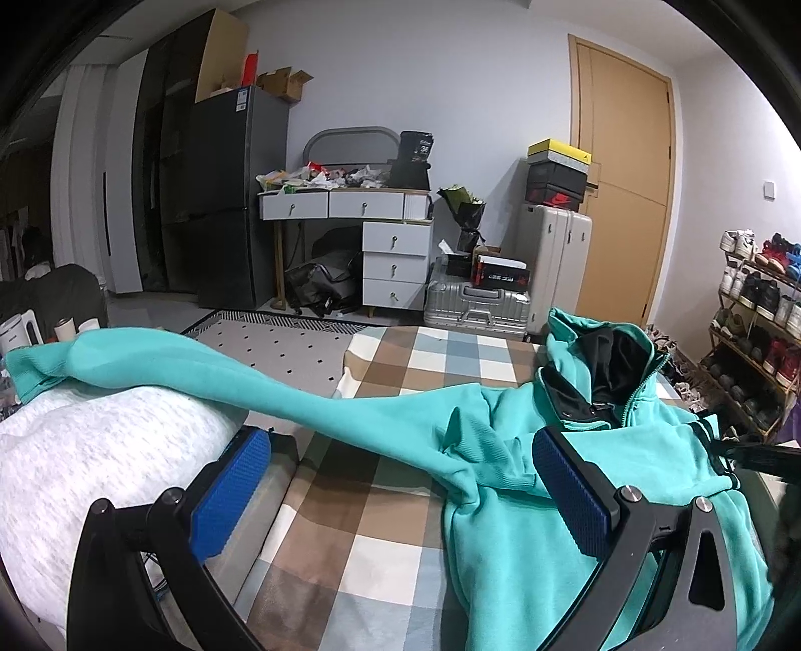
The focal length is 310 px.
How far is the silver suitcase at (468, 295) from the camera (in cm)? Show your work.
Actual size ≈ 44.4 cm
Edge pixels: (427, 289), (529, 305)
Apparent size = √((529 − 427)² + (305 − 289)²) = 103 px
Depth = focal length × actual size ÷ apparent size = 310 × 44.4 ÷ 103 = 133.6 cm
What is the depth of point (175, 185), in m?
1.341
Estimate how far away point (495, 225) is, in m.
1.694
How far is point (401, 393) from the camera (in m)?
0.431
